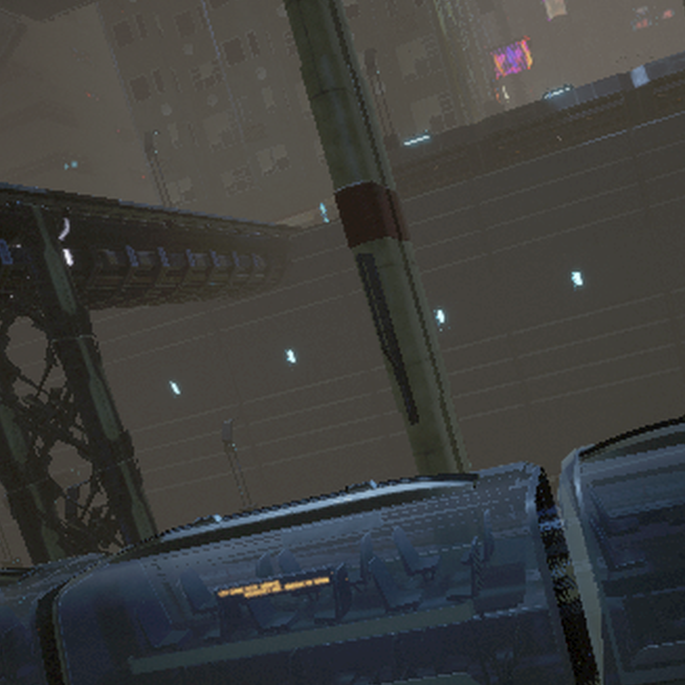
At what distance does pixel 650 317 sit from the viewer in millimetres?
23343

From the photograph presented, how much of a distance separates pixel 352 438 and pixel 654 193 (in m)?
15.1

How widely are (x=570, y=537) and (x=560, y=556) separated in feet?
33.2

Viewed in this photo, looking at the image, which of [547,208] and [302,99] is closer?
[547,208]

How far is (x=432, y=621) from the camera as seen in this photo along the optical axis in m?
8.99

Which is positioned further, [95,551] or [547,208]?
[547,208]

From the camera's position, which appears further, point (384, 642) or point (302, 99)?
point (302, 99)

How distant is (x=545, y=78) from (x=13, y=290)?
76.6 m

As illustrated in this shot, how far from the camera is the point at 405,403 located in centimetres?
1312

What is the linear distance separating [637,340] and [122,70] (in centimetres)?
3249

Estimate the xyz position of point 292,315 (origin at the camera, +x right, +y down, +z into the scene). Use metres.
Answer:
(-1.77, -1.01, 28.44)

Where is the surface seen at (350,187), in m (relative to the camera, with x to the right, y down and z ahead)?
(0.30, -2.94, 13.33)

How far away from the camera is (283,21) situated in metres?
39.2

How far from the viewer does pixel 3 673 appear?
12101 mm

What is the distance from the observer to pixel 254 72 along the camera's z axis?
3852 centimetres

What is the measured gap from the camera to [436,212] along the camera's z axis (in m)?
25.9

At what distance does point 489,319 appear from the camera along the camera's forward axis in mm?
25742

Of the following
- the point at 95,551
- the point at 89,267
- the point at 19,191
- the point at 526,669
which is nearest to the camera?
the point at 526,669

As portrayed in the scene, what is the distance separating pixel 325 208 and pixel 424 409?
2767cm

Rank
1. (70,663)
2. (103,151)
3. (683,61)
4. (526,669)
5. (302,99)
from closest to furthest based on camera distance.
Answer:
1. (526,669)
2. (70,663)
3. (683,61)
4. (302,99)
5. (103,151)

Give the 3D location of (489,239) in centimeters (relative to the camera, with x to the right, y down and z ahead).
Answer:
(575, -385, 2523)

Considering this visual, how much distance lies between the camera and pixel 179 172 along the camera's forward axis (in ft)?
134

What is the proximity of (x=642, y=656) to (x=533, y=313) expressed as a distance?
1825cm
